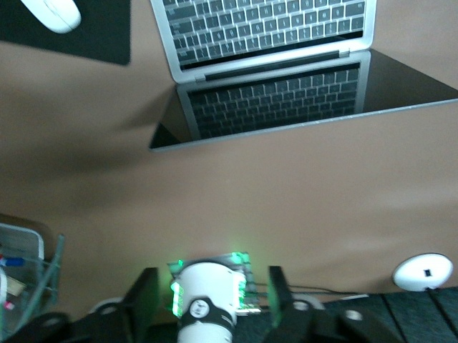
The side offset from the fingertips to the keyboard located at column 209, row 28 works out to 2.1 cm to the left.
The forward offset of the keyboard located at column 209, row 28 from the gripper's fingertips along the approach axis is 24.6 cm.
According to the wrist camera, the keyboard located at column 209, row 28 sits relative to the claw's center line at 24.7 cm up.
